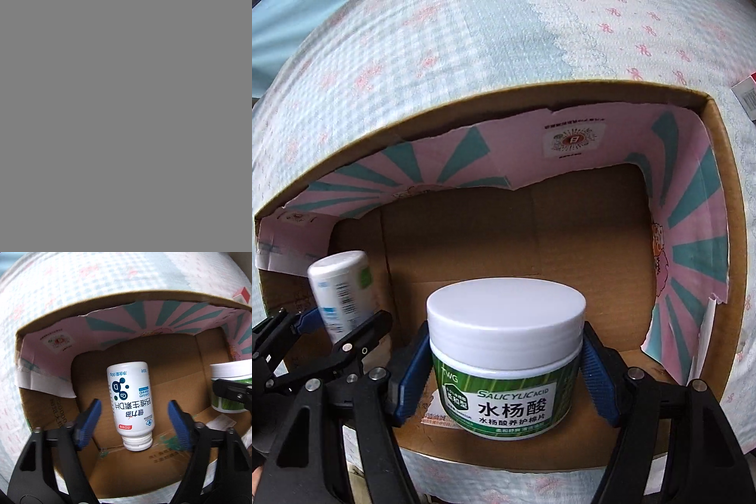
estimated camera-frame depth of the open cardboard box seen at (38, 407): 8.3 centimeters
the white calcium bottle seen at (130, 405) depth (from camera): 12.1 centimeters
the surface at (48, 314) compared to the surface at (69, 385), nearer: the surface at (48, 314)
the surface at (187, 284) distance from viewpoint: 16.2 centimeters
